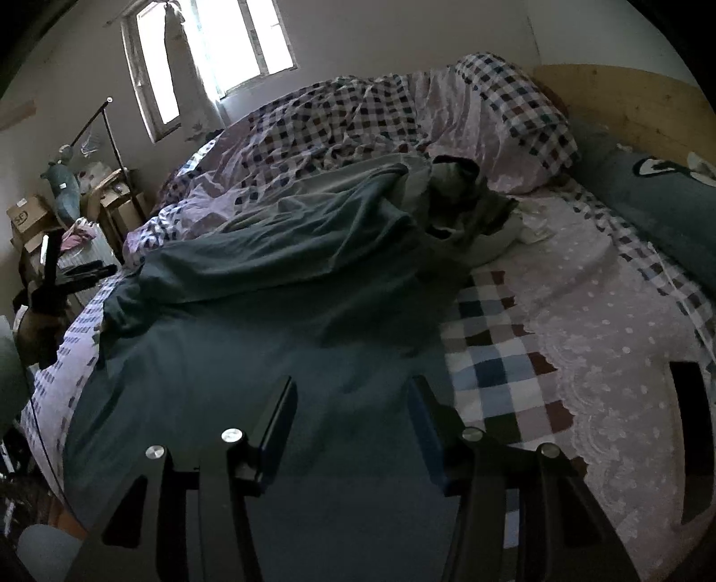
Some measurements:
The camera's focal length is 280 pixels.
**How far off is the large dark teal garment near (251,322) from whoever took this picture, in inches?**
Depth: 12.4 inches.

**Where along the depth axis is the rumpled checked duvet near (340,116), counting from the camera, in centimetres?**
I'd estimate 69.9 centimetres.

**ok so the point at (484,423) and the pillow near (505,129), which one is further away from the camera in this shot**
My answer is the pillow near (505,129).

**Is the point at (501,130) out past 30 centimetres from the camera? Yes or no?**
yes

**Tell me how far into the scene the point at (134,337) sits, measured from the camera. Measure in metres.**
The depth is 0.347 metres.

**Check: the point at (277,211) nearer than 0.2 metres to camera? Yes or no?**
no

